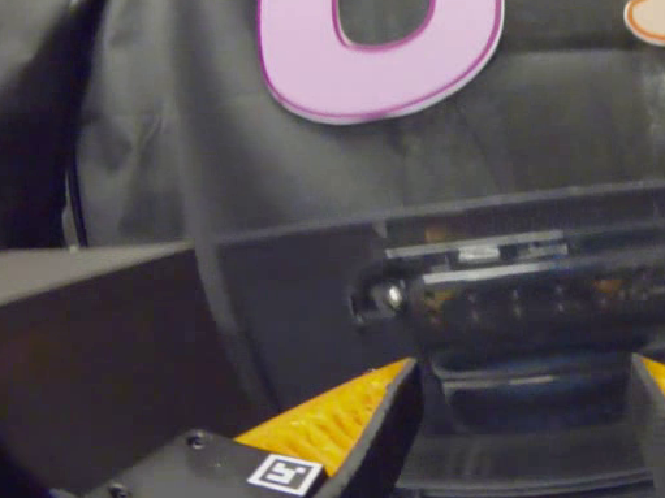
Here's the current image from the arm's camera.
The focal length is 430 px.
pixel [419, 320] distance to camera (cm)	20
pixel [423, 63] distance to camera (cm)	36
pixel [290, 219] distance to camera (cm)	48
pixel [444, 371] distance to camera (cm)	21
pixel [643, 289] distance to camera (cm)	15
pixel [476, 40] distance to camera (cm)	32
